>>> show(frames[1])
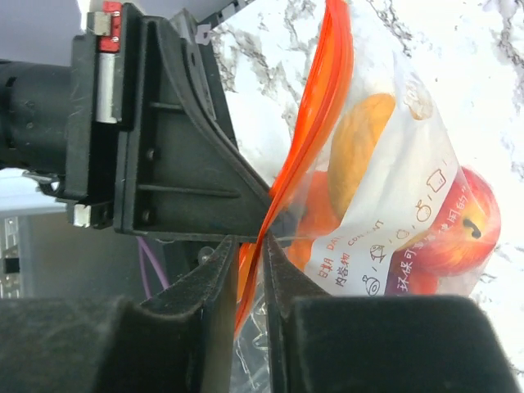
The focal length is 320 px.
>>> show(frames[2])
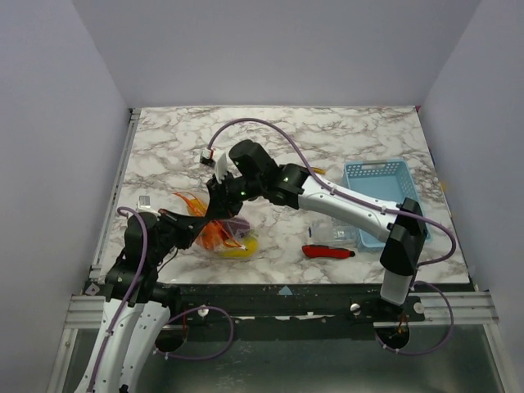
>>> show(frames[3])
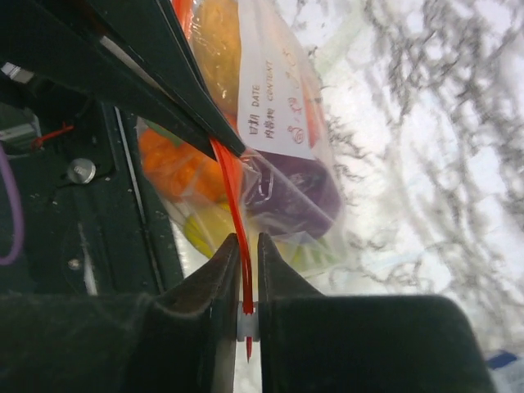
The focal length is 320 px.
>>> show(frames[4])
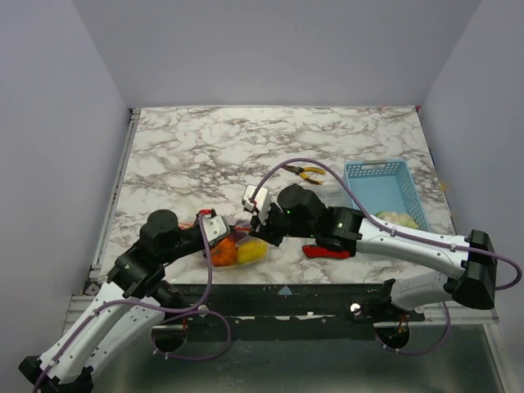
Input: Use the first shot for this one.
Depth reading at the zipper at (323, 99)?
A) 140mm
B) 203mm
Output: A) 140mm
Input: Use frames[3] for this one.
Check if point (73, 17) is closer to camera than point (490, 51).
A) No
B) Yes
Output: B) Yes
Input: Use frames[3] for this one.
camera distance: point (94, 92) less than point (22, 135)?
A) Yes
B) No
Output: A) Yes
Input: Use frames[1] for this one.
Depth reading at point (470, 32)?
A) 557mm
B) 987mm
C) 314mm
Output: C) 314mm
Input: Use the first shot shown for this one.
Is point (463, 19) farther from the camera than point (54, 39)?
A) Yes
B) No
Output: B) No
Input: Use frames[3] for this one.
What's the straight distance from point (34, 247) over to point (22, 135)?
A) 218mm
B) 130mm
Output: B) 130mm
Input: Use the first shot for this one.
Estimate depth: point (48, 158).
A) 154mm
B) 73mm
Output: A) 154mm
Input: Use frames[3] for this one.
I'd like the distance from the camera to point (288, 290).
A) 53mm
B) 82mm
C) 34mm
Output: B) 82mm
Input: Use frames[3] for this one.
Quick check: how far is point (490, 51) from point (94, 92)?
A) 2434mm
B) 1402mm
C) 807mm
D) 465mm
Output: D) 465mm
